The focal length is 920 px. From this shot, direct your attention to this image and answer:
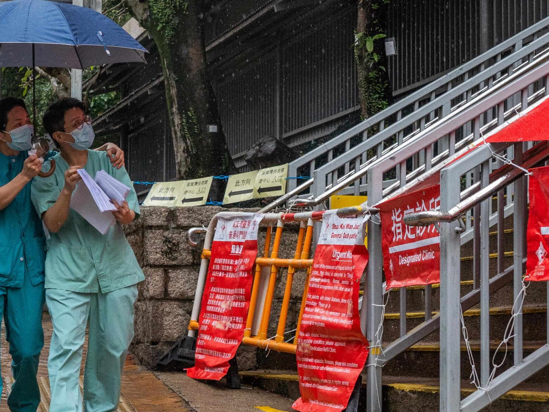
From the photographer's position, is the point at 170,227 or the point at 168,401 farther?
the point at 170,227

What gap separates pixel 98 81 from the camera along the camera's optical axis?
74.0 ft

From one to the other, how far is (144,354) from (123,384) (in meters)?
0.78

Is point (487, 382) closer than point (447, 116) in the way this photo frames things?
Yes

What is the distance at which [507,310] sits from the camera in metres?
5.43

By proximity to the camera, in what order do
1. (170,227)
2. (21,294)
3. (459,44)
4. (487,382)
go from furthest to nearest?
(459,44) > (170,227) > (21,294) > (487,382)

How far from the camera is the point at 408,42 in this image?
11.9 m

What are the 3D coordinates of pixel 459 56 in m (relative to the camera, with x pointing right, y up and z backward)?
(2.19, 1.77, -10.71)

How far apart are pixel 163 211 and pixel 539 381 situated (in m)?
3.68

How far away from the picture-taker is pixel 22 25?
523 cm

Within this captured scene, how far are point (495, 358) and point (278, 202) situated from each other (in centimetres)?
238

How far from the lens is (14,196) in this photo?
16.2 ft

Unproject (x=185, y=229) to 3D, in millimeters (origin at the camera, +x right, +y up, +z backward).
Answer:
(-732, -196, -7623)

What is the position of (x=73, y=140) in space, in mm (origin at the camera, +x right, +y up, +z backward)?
(-1107, 364, -5126)

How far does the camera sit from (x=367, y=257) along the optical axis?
5226mm

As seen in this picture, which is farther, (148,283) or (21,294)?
(148,283)

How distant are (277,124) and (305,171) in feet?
19.8

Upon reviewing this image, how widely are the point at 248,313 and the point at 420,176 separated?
1.88 meters

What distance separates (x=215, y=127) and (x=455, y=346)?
22.0 ft

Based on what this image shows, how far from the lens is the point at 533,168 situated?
4.10m

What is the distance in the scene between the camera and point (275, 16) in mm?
14329

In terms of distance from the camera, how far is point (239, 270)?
670cm

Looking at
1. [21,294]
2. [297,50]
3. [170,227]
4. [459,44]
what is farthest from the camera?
[297,50]
